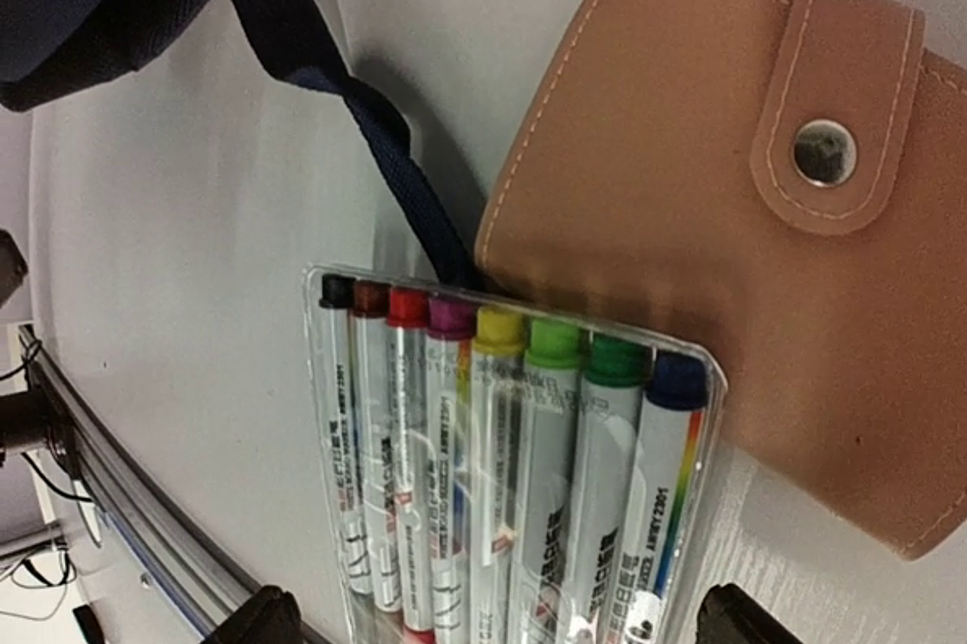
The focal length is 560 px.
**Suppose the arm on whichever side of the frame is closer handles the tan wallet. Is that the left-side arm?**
No

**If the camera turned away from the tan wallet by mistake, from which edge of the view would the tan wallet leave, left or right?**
Right

